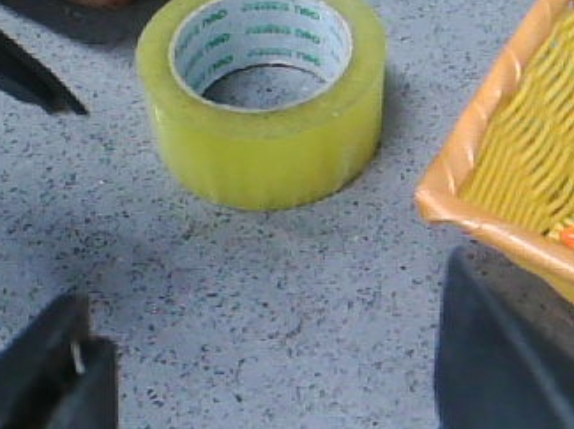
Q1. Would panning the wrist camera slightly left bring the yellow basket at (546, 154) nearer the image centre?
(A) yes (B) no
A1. B

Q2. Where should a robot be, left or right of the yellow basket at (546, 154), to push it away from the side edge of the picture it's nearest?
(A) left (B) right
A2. B

